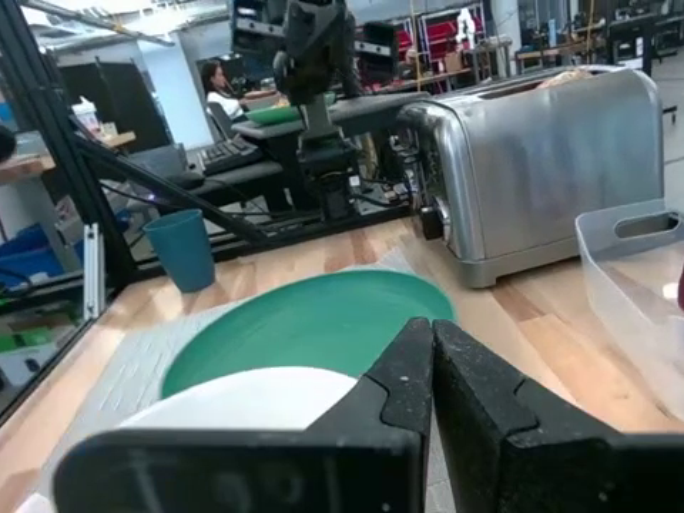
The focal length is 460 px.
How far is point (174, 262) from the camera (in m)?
0.646
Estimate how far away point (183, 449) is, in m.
0.035
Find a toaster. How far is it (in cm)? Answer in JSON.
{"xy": [535, 156], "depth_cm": 46.0}
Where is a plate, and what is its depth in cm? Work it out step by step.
Pixel: (322, 322)
Edge pixels: (191, 340), (452, 313)
Size in the image = √((452 − 191)² + (340 − 313)²) = 262 px
Actual size ≈ 27.0 cm
Distance = focal length × actual size ÷ size in the image = 460 × 27.0 ÷ 262 = 47.4 cm
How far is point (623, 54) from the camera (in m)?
5.086
